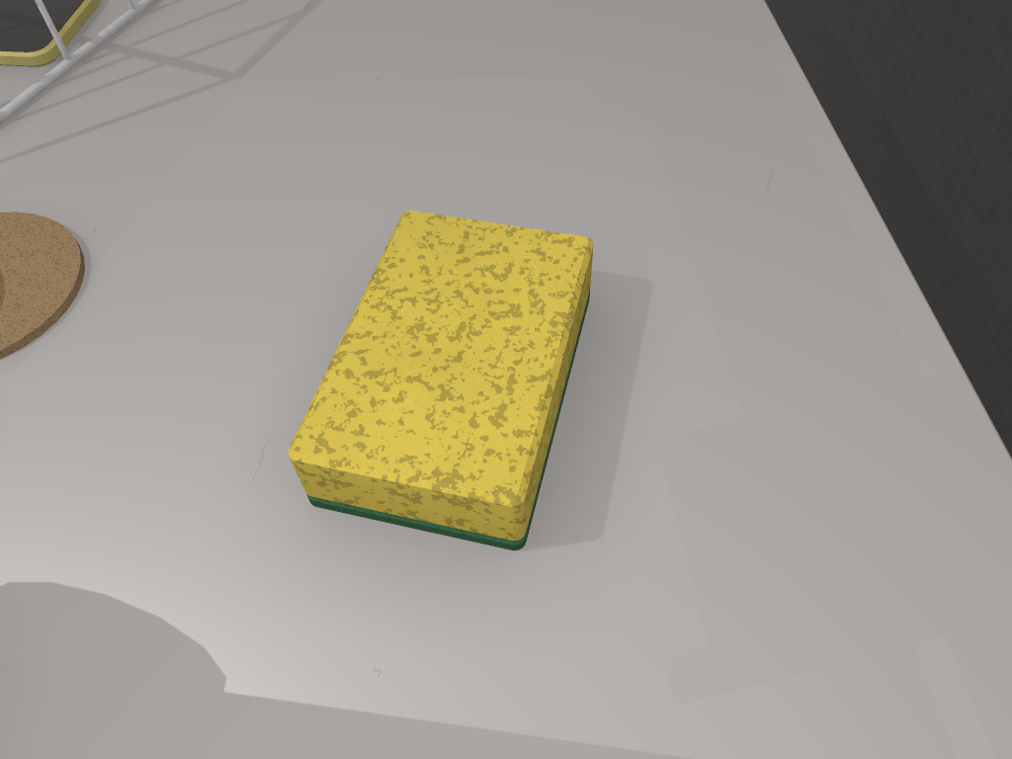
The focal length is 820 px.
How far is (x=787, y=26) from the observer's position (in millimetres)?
839

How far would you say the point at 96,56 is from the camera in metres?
0.437

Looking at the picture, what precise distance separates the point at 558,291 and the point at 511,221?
0.079 meters

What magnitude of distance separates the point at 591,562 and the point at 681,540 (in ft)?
0.097

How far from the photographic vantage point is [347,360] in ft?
0.873

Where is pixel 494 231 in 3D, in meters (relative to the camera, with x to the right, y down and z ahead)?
(-0.004, -0.054, 0.300)

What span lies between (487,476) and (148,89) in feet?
1.002

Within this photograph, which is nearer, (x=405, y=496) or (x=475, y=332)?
(x=405, y=496)

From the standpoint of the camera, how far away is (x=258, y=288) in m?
0.331

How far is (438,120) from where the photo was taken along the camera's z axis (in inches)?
15.50

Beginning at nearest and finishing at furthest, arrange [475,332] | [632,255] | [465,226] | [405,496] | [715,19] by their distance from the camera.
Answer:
[405,496] < [475,332] < [465,226] < [632,255] < [715,19]

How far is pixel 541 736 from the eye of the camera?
226mm

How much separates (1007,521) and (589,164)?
216 mm

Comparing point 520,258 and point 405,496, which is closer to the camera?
point 405,496

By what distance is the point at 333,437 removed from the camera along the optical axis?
248 millimetres

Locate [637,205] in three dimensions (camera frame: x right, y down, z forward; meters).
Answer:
(0.057, -0.075, 0.353)

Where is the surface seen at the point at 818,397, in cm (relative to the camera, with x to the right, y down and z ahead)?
(11.0, 0.6, 29.0)

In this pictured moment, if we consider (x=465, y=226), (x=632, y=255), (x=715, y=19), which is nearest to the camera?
(x=465, y=226)

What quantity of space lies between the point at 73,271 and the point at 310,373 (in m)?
0.116

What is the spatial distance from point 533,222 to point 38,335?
0.201m

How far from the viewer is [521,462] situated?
24.1 centimetres

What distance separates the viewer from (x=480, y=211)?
0.354 meters
